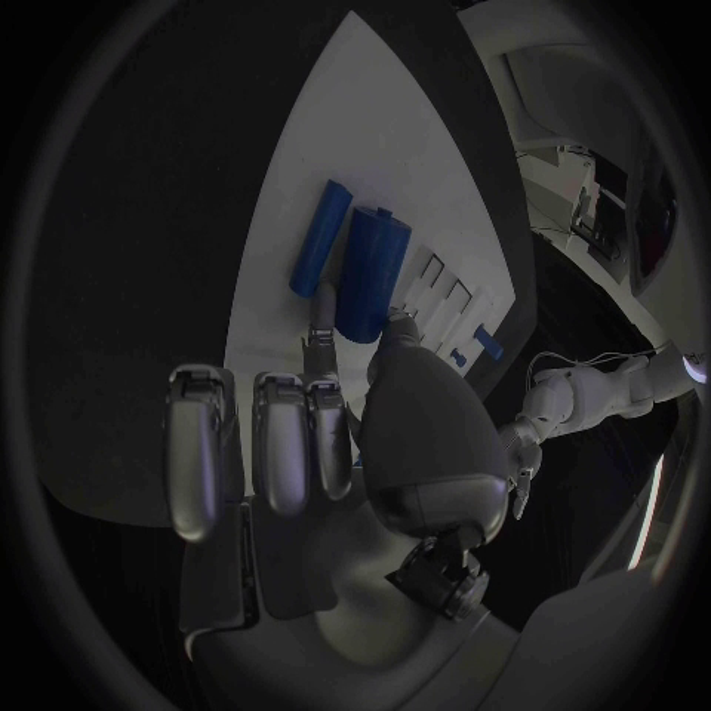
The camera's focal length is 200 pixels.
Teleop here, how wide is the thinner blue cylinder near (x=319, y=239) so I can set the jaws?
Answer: Best guess: 14 mm.
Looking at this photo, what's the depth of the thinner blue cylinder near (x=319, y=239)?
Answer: Roughly 89 mm from the viewpoint.
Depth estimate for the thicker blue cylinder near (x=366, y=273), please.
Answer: It's 100 mm away.
